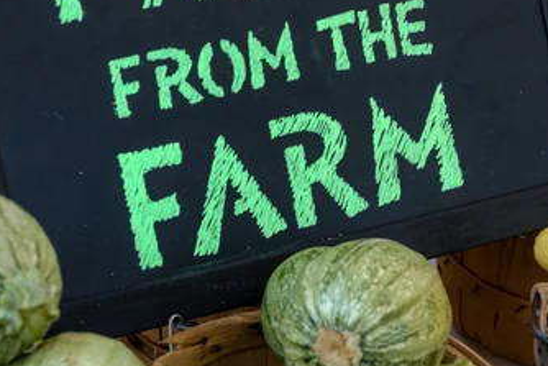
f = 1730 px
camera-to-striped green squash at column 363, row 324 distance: 39.1 in
